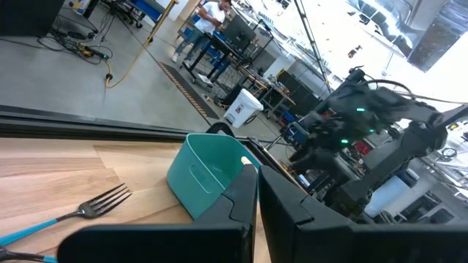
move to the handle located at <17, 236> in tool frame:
left: 19cm, then down: 9cm, then forward: 5cm
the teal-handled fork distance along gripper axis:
12cm
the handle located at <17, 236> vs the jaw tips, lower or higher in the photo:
lower
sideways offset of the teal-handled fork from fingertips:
left: 16cm
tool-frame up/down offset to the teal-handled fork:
down: 11cm
